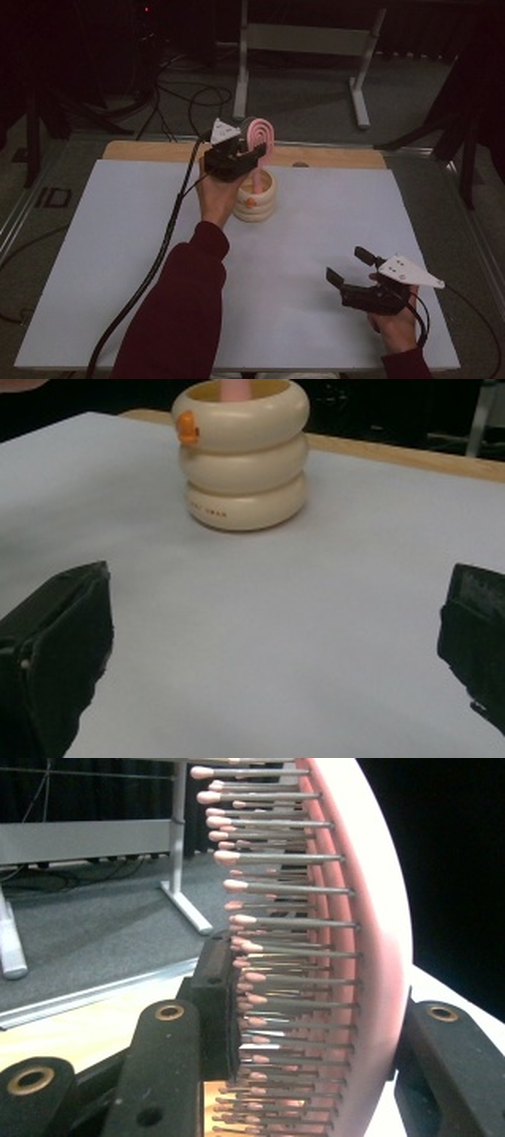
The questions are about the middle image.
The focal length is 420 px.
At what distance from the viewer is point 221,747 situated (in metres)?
0.187

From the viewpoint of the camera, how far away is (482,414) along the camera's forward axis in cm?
149.0

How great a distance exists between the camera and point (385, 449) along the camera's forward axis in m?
0.498

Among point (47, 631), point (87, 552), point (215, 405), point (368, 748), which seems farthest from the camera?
point (87, 552)

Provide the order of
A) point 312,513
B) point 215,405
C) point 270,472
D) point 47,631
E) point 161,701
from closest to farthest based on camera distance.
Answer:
1. point 47,631
2. point 161,701
3. point 215,405
4. point 270,472
5. point 312,513

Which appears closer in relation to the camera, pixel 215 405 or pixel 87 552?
pixel 215 405

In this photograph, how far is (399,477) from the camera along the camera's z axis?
0.393 metres

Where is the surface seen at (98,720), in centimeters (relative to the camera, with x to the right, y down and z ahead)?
(-7.5, 7.4, 20.2)

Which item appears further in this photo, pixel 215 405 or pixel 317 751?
pixel 215 405

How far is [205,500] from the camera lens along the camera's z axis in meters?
0.318

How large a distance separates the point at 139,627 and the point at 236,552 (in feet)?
0.309

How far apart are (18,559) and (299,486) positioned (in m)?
0.227

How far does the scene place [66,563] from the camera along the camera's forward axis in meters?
0.313

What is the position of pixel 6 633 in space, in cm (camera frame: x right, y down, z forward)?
(-3.8, 1.0, 6.4)

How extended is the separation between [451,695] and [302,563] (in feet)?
0.413

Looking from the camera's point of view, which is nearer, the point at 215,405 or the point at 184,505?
the point at 215,405

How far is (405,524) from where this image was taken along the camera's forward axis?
32.4cm

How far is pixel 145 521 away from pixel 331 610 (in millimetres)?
186

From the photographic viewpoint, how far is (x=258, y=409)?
278 mm

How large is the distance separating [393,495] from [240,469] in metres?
0.146

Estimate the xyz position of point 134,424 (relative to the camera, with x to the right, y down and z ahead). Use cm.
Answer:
(-16.8, -20.6, 58.9)

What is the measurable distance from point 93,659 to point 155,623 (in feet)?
0.574

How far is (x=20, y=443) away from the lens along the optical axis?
22.01 inches
